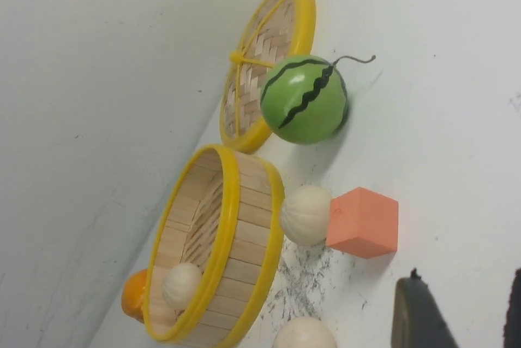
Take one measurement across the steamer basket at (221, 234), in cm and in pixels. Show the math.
Actual span ≈ 20.3 cm
Edge pixels: (191, 346), (243, 154)
Span in the image = √((243 − 191)² + (346 − 154)²) = 199 px
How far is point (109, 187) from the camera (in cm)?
86.5
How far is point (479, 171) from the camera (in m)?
0.292
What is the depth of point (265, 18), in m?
0.608
